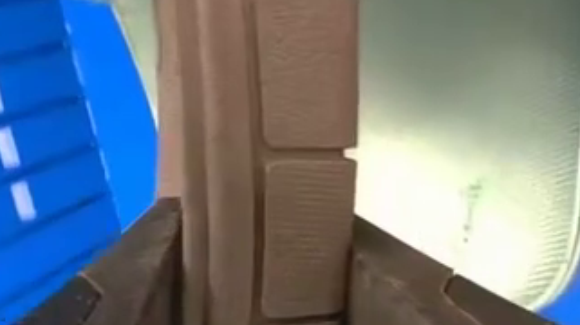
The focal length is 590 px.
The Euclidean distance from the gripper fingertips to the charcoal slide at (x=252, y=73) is 4.0cm.
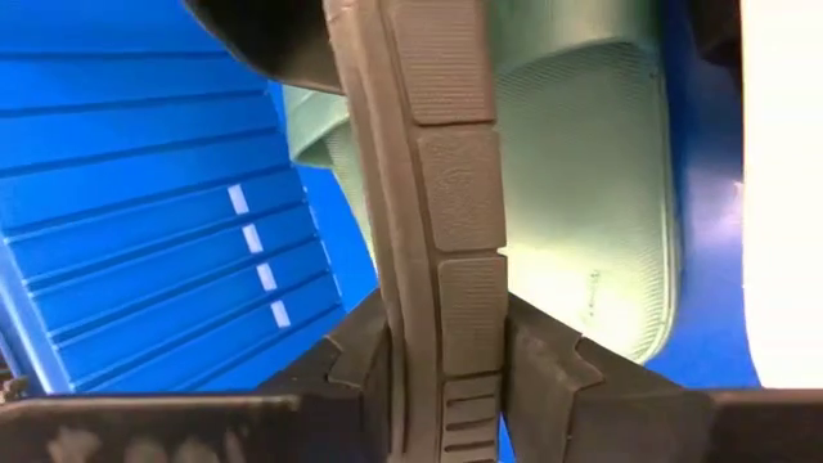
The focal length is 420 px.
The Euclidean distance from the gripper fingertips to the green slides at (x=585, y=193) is 9.9cm.
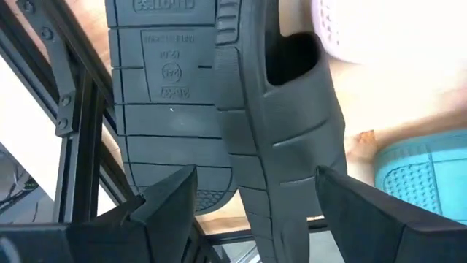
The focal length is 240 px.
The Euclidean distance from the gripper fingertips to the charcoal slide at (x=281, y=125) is 2.6cm.
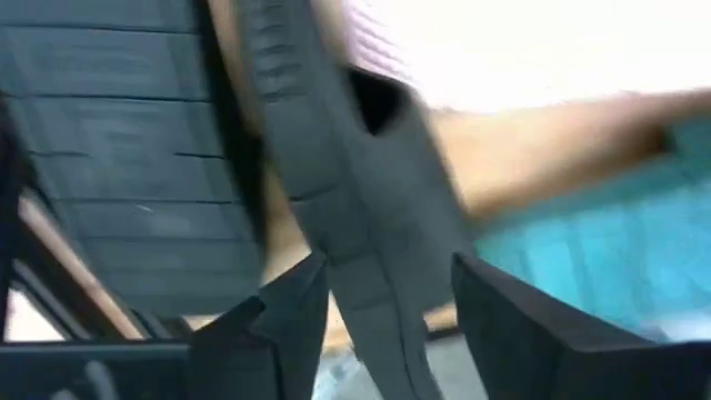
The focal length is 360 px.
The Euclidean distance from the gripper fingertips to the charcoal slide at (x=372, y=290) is 3.6cm.
